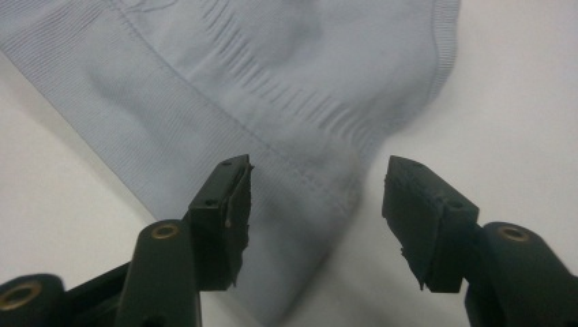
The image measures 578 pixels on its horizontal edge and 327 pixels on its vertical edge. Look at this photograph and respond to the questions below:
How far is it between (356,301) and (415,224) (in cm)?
6.1

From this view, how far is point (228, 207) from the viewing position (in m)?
0.08

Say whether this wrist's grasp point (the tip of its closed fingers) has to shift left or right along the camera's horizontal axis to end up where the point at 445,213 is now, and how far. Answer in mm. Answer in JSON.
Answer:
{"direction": "right", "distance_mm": 28}

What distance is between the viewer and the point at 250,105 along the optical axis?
5.42 inches

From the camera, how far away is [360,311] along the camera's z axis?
0.401 feet

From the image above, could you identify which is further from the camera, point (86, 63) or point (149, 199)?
point (86, 63)

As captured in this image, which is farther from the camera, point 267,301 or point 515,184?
point 515,184

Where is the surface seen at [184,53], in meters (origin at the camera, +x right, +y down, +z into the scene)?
(-0.055, -0.058, 0.156)

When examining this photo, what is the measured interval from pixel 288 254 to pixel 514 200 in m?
0.12

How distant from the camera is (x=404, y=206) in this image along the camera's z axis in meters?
0.09

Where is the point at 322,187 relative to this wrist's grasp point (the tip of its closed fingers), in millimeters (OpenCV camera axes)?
(5, 3, 8)

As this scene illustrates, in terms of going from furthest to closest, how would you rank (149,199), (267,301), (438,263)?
(149,199) → (267,301) → (438,263)

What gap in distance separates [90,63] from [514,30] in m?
0.28

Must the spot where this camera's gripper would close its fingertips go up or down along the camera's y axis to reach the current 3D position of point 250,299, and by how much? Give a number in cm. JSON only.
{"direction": "down", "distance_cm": 4.1}

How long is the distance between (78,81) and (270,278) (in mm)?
150

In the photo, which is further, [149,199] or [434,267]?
[149,199]

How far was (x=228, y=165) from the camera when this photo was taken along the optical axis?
3.57 inches

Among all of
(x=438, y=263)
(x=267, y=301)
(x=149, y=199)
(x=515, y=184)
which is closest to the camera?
(x=438, y=263)

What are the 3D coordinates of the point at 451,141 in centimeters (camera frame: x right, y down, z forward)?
(9.0, -1.2, 16.3)

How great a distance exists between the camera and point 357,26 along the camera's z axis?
6.10 inches

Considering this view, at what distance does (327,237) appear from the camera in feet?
0.38

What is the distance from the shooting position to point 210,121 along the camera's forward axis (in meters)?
0.14

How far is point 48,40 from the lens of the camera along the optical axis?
0.16m

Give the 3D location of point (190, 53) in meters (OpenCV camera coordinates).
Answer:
(-0.052, -0.058, 0.156)

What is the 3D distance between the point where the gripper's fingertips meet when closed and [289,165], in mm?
14

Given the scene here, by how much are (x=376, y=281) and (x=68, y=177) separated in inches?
6.17
